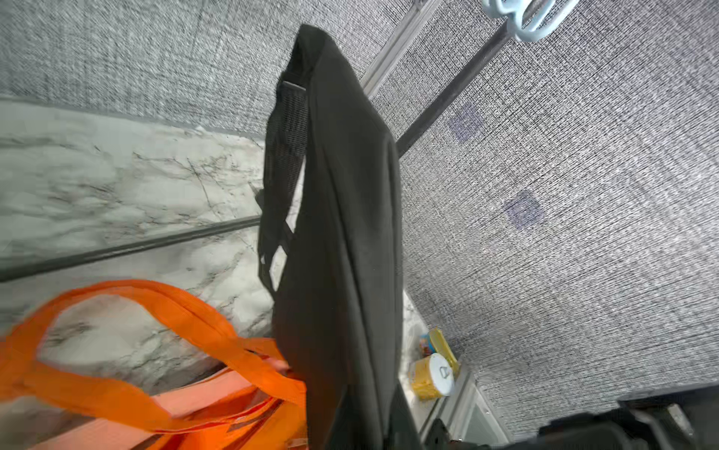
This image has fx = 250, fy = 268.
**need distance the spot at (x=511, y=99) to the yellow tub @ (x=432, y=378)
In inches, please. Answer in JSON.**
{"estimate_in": 22.2}

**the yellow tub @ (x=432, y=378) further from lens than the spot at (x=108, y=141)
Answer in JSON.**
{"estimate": true}

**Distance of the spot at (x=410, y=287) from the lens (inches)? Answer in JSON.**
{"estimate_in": 29.2}

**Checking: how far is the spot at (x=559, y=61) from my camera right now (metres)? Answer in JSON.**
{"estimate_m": 0.486}

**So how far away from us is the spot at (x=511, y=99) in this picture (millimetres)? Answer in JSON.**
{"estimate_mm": 536}

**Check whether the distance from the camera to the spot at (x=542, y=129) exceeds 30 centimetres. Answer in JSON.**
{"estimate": true}

